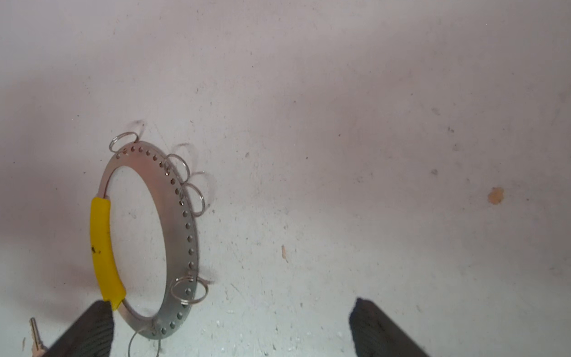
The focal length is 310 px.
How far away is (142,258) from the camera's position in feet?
0.716

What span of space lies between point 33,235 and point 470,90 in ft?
1.137

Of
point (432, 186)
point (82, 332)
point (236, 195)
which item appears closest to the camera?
point (82, 332)

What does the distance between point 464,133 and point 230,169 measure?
133 mm

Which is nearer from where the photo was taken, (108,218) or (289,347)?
(289,347)

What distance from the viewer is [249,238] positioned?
0.200m

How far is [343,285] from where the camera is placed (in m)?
0.185

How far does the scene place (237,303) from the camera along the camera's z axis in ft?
0.652

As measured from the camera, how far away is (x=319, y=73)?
0.196 meters

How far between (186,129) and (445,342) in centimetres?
18.8

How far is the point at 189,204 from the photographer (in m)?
0.212

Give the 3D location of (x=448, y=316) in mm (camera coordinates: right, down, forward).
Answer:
(76, 61, 173)

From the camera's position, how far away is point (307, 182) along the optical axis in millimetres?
194

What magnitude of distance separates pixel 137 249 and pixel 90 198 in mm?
64

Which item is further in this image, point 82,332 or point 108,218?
point 108,218

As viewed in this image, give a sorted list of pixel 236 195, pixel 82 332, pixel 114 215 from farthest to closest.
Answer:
pixel 114 215, pixel 236 195, pixel 82 332

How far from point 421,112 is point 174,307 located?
192 mm

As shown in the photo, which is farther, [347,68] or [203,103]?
[203,103]

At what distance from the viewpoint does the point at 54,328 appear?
0.234 m

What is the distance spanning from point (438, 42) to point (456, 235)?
0.319 feet

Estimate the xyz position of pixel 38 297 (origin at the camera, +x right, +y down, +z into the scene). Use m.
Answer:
(-0.215, 0.098, 0.242)

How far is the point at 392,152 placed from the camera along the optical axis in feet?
0.602

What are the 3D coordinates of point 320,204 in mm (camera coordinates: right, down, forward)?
(19, 14, 191)
